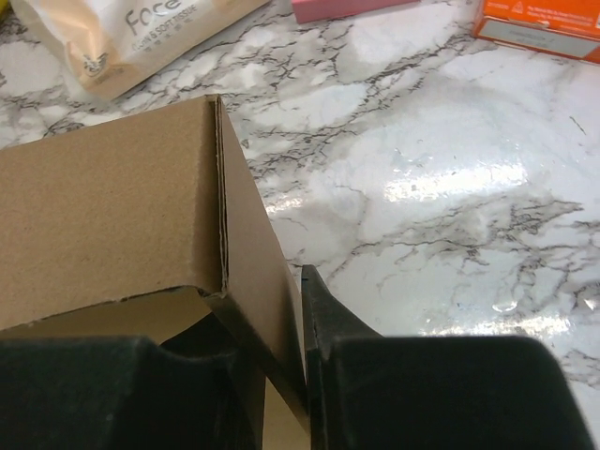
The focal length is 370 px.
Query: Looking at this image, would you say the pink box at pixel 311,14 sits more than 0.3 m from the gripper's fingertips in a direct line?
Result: no
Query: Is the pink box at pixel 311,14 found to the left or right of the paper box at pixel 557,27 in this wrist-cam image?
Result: left
